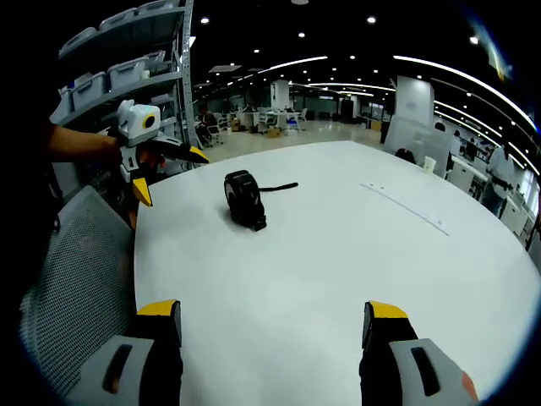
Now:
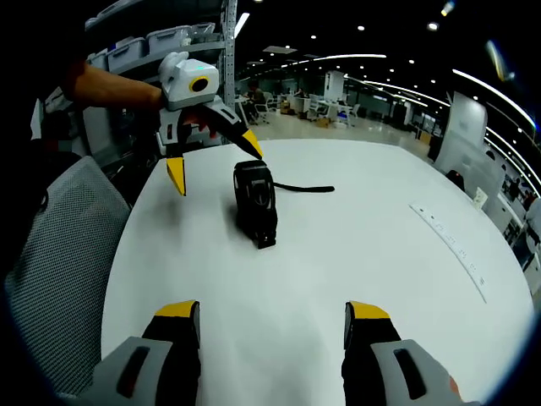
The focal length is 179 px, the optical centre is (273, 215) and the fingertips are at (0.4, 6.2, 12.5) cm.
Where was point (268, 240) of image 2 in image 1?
[261, 223]
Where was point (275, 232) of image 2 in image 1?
[265, 217]
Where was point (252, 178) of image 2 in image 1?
[242, 182]
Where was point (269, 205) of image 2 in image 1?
[256, 200]
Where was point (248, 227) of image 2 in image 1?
[243, 219]
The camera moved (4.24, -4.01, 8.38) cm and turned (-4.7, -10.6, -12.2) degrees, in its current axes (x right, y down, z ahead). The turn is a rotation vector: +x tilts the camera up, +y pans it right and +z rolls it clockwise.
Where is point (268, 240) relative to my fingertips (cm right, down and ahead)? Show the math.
In image 1: (261, 223)
Lens distortion: small
With the camera's turn undone = (261, 223) rotated by (4.7, 10.6, 12.2) degrees = (294, 209)
Parallax in y = 209 − 240 = -31 px
Pixels from centre = 209 − 215 = -6 px
Depth = (focal length × move down − pixels from centre × move ahead) ÷ parallax = (179 × (-4.01) − (-6) × 8.38) ÷ (-31) = (-717.79 − (-50.28)) ÷ (-31) = -667.51 ÷ (-31) = 21.5 cm
Right of the camera = (x − centre x) × depth ÷ focal length = (268 − 273) × 21.5 ÷ 179 = -0.6 cm
Down from the camera = (y − centre y) × depth ÷ focal length = (240 − 215) × 21.5 ÷ 179 = 3.0 cm
From the fingertips = (right, down, depth) − fingertips = (-0.6, 3.0, 21.5) − (0.4, 6.2, 12.5) = (-1.0, -3.2, 9.0) cm
If I closed now, would that point be between the fingertips? no
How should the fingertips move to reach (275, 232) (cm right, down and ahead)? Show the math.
In image 1: (265, 217)
Lens distortion: small
With the camera's turn undone = (265, 217) rotated by (4.7, 10.6, 12.2) degrees = (299, 204)
Parallax in y = 204 − 232 = -28 px
Pixels from centre = 204 − 215 = -11 px
Depth = (focal length × move down − pixels from centre × move ahead) ÷ parallax = (179 × (-4.01) − (-11) × 8.38) ÷ (-28) = (-717.79 − (-92.18)) ÷ (-28) = -625.61 ÷ (-28) = 22.3 cm
Right of the camera = (x − centre x) × depth ÷ focal length = (275 − 273) × 22.3 ÷ 179 = 0.2 cm
Down from the camera = (y − centre y) × depth ÷ focal length = (232 − 215) × 22.3 ÷ 179 = 2.1 cm
From the fingertips = (right, down, depth) − fingertips = (0.2, 2.1, 22.3) − (0.4, 6.2, 12.5) = (-0.2, -4.1, 9.8) cm
If I closed now, would that point be between the fingertips? no
